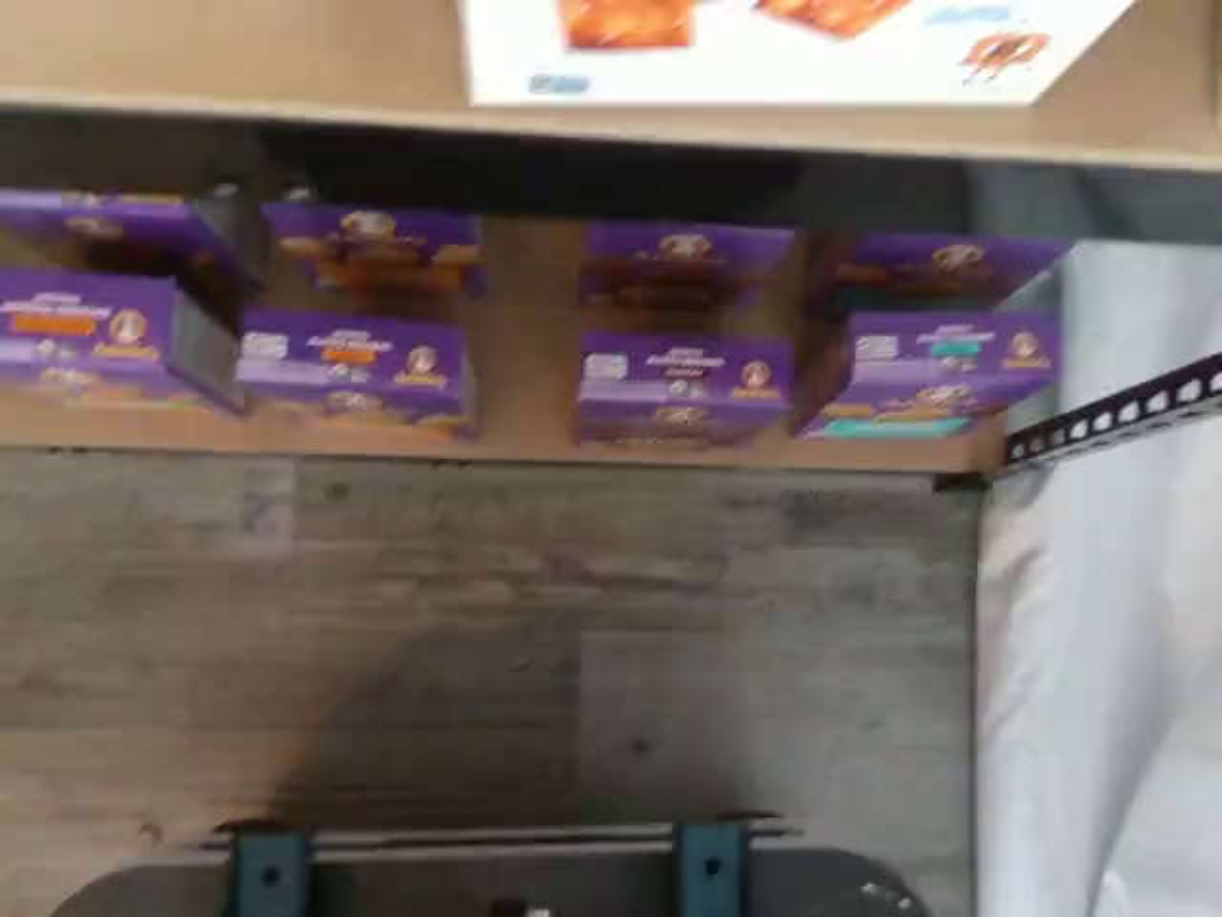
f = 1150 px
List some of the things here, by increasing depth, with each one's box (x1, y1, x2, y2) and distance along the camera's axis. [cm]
- black perforated metal bar: [1002, 353, 1222, 474], 69.7 cm
- purple snack box: [0, 269, 246, 411], 72.1 cm
- purple snack box: [239, 309, 474, 439], 73.0 cm
- purple snack box: [579, 332, 792, 447], 74.5 cm
- purple snack box: [800, 313, 1060, 437], 75.9 cm
- purple snack box: [0, 189, 267, 304], 82.0 cm
- purple snack box: [263, 203, 487, 296], 83.8 cm
- purple snack box: [579, 222, 794, 311], 84.1 cm
- purple snack box: [834, 233, 1073, 300], 84.4 cm
- white sheet: [978, 245, 1222, 917], 96.4 cm

